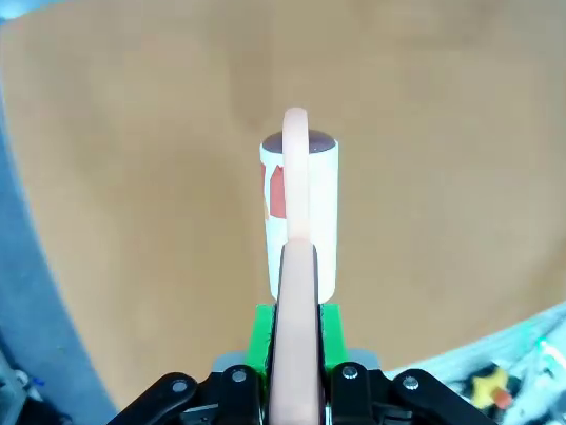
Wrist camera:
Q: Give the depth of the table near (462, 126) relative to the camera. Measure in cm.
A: 45.7
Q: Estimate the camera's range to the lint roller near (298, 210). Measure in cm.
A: 16.3
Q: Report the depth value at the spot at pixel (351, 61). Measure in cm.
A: 41.2
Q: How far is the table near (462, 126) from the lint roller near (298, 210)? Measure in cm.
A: 38.9
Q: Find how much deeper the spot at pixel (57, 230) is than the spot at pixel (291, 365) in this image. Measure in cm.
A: 29.8
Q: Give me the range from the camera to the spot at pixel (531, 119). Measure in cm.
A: 47.5
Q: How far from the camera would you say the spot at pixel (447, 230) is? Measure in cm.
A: 50.1
